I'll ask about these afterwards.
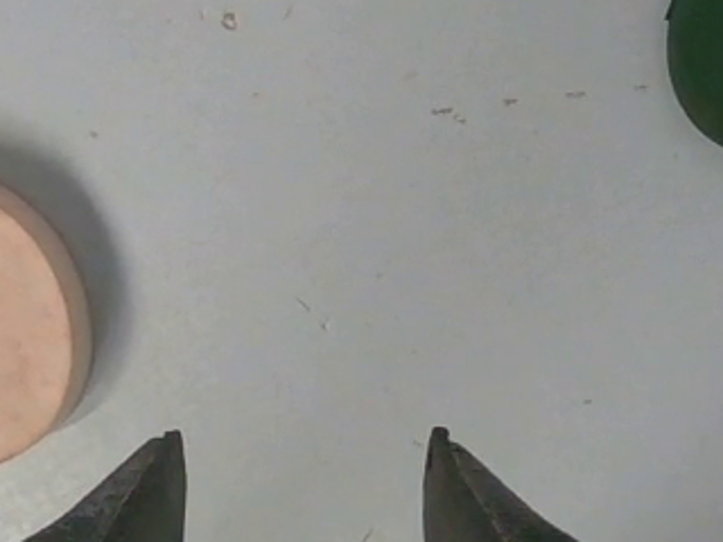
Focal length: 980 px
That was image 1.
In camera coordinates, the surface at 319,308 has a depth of 0.258 metres.
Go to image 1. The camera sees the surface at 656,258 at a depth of 0.242 metres.
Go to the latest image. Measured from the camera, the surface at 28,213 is 0.257 metres away.
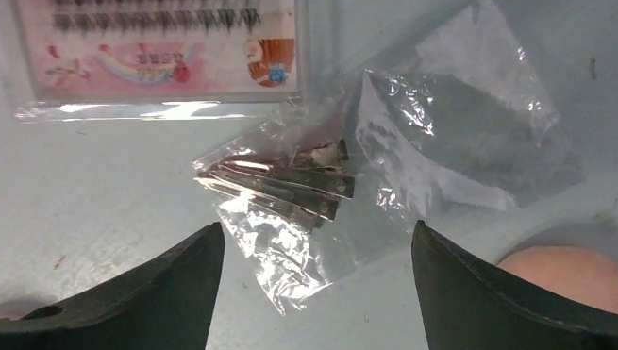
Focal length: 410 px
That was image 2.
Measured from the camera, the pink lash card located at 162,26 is 0.153 metres away.
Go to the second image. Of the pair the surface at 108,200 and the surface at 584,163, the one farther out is the surface at 108,200.
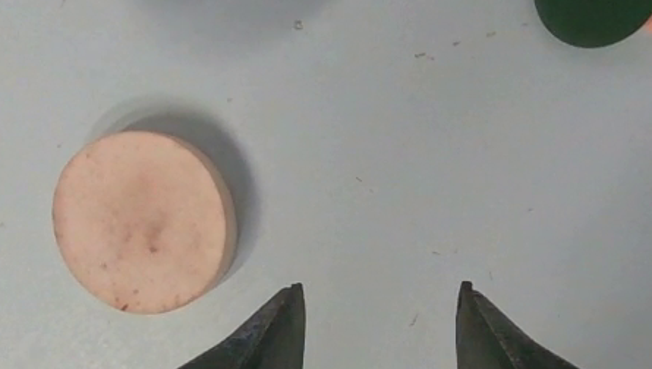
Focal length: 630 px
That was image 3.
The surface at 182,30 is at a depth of 0.306 metres.
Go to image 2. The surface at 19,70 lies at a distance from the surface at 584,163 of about 0.221 metres.
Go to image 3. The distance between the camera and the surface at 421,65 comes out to 0.280 metres.
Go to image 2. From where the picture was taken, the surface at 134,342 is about 0.076 metres away.
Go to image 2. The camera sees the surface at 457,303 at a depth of 0.097 metres.
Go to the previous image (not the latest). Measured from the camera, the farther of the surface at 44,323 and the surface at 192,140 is the surface at 192,140.
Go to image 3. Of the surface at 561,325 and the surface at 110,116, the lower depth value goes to the surface at 561,325.
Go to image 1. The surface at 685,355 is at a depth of 0.247 metres.
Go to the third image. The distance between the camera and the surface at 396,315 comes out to 0.290 metres.
